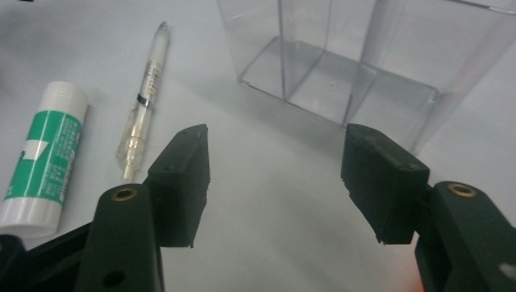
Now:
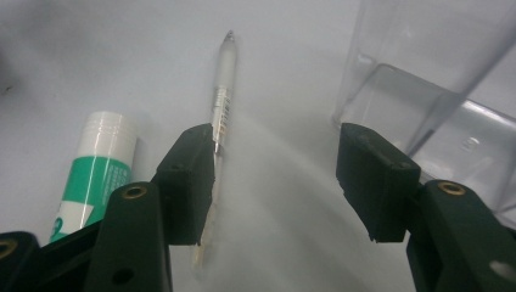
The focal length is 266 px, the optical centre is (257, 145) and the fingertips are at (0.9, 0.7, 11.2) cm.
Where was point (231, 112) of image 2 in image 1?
[161, 80]
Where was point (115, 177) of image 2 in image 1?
[66, 125]
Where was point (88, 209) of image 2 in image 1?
[42, 145]
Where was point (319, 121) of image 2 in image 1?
[229, 81]
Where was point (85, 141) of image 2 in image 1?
[44, 102]
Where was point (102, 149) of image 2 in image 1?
[58, 107]
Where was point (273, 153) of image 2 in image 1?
[194, 107]
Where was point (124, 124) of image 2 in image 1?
[77, 92]
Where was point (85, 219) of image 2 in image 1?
[42, 150]
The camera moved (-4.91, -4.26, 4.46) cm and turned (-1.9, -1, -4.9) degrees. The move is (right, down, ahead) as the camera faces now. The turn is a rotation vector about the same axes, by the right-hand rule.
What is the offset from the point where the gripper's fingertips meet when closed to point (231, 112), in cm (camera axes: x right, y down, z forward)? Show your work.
Match in image 1: (161, 80)
Lens distortion: small
Without the rotation = (161, 80) rotated by (1.9, 1, 4.9) degrees = (172, 63)
Disparity in x = 172 - 231 = -59 px
Pixels from centre = 172 - 257 = -85 px
Depth = (focal length * move right - pixels from centre * move ahead) / disparity = (266 * (-4.91) - (-85) * 4.46) / (-59) = (-1306.06 - (-379.1)) / (-59) = -926.96 / (-59) = 15.7 cm
Right of the camera = (x - centre x) * depth / focal length = (231 - 257) * 15.7 / 266 = -1.5 cm
Down from the camera = (y - centre y) * depth / focal length = (112 - 145) * 15.7 / 266 = -1.9 cm
Offset = (right, down, depth) - fingertips = (-1.5, -1.9, 15.7) - (0.9, 0.7, 11.2) = (-2.4, -2.6, 4.5) cm
Between the fingers? no
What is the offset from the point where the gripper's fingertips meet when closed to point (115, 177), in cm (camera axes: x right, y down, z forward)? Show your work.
Match in image 1: (66, 125)
Lens distortion: small
Without the rotation = (66, 125) rotated by (1.9, 1, 4.9) degrees = (75, 100)
Disparity in y = 100 - 177 = -77 px
Pixels from centre = 100 - 145 = -45 px
Depth = (focal length * move down - pixels from centre * move ahead) / disparity = (266 * (-4.26) - (-45) * 4.46) / (-77) = (-1133.16 - (-200.7)) / (-77) = -932.46 / (-77) = 12.1 cm
Right of the camera = (x - centre x) * depth / focal length = (115 - 257) * 12.1 / 266 = -6.5 cm
Down from the camera = (y - centre y) * depth / focal length = (177 - 145) * 12.1 / 266 = 1.5 cm
Offset = (right, down, depth) - fingertips = (-6.5, 1.5, 12.1) - (0.9, 0.7, 11.2) = (-7.4, 0.8, 0.9) cm
Between the fingers? no
